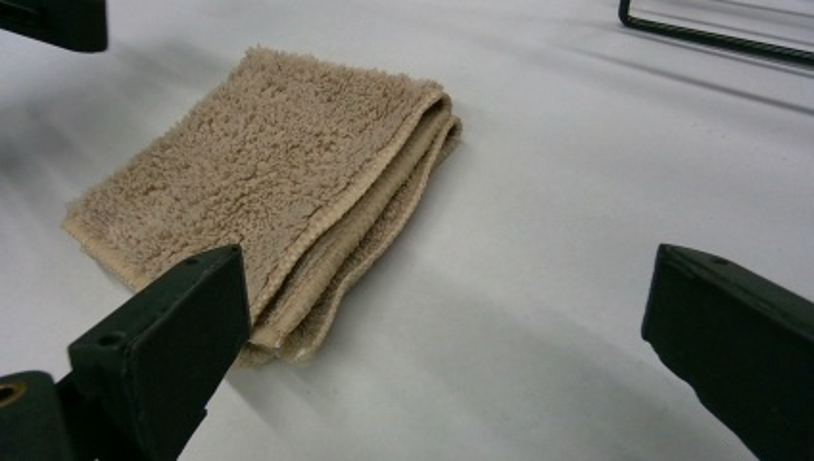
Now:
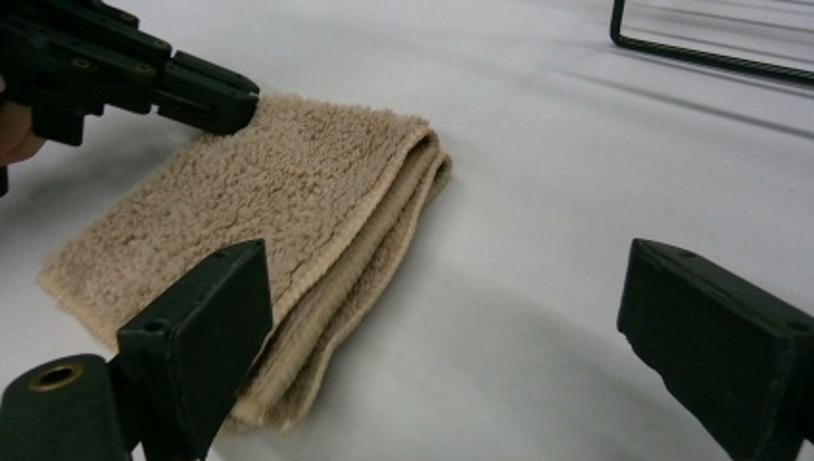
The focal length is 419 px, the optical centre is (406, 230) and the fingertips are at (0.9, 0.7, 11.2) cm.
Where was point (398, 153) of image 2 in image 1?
[413, 113]
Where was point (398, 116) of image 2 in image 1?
[414, 80]
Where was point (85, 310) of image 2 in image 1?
[108, 252]
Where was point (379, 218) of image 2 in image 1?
[392, 172]
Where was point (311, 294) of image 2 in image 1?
[327, 237]
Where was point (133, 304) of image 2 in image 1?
[154, 247]
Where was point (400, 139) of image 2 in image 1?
[415, 100]
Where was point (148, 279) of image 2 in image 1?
[169, 225]
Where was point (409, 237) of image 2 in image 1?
[420, 191]
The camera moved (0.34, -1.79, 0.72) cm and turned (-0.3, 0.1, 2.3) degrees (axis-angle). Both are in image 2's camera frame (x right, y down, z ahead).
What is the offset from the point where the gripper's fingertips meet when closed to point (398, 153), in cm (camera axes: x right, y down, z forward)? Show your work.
Match in image 1: (413, 113)
Lens distortion: small
Corrected for the turn = (413, 113) rotated by (0.3, -0.1, -2.3) degrees = (408, 110)
Shift in y = 110 - 153 = -43 px
Pixels from centre = 110 - 230 = -120 px
Depth = (focal length * move down - pixels from centre * move ahead) / shift = (419 * (-1.79) - (-120) * 0.72) / (-43) = (-750.01 - (-86.4)) / (-43) = -663.61 / (-43) = 15.4 cm
Right of the camera = (x - centre x) * depth / focal length = (398 - 406) * 15.4 / 419 = -0.3 cm
Down from the camera = (y - centre y) * depth / focal length = (153 - 230) * 15.4 / 419 = -2.8 cm
From the fingertips = (right, down, depth) - fingertips = (-0.3, -2.8, 15.4) - (0.9, 0.7, 11.2) = (-1.2, -3.5, 4.2) cm
Between the fingers? no
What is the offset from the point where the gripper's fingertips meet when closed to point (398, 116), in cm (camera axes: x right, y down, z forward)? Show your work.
Match in image 1: (414, 80)
Lens distortion: small
Corrected for the turn = (414, 80) rotated by (0.3, -0.1, -2.3) degrees = (407, 77)
Shift in y = 77 - 116 = -39 px
Pixels from centre = 77 - 230 = -153 px
Depth = (focal length * move down - pixels from centre * move ahead) / shift = (419 * (-1.79) - (-153) * 0.72) / (-39) = (-750.01 - (-110.16)) / (-39) = -639.85 / (-39) = 16.4 cm
Right of the camera = (x - centre x) * depth / focal length = (398 - 406) * 16.4 / 419 = -0.3 cm
Down from the camera = (y - centre y) * depth / focal length = (116 - 230) * 16.4 / 419 = -4.5 cm
From the fingertips = (right, down, depth) - fingertips = (-0.3, -4.5, 16.4) - (0.9, 0.7, 11.2) = (-1.2, -5.2, 5.2) cm
Between the fingers? no
